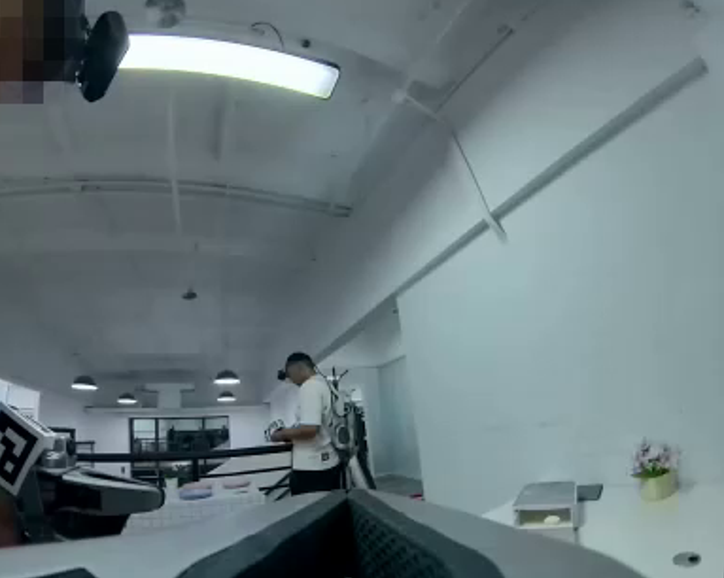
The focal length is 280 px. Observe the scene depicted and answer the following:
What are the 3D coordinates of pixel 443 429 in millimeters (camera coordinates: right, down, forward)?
(545, 901, 1672)

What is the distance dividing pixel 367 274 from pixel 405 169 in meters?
0.99

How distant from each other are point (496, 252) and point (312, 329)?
3.06m

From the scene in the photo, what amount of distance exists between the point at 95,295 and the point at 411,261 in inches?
199.14

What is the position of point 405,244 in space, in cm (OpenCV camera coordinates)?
(33.5, -34.8, 223.4)

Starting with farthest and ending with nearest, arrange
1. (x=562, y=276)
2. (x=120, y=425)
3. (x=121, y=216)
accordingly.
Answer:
1. (x=120, y=425)
2. (x=121, y=216)
3. (x=562, y=276)

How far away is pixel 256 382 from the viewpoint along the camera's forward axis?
5.78 meters

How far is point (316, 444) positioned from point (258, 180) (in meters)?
2.47

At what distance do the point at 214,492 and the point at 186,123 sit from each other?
114.61 inches

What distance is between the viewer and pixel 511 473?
117.0 cm

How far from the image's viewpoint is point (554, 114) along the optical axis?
1.19 metres

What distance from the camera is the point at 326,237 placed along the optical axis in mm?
3837

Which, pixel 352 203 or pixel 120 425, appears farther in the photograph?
pixel 120 425

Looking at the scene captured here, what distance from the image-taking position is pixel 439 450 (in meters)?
1.67

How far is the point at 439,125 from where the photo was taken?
1.99 metres

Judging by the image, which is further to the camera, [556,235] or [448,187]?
[448,187]

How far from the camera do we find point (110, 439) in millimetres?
4361

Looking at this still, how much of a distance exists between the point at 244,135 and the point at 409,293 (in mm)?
1933

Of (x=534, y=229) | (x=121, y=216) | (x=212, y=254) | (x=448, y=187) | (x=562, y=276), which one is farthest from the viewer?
(x=212, y=254)

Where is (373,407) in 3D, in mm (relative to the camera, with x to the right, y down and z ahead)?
(257, 2488, 5673)

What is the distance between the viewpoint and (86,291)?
11.761ft

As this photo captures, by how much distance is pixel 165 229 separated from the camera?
315.8 centimetres

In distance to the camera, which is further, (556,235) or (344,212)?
(344,212)
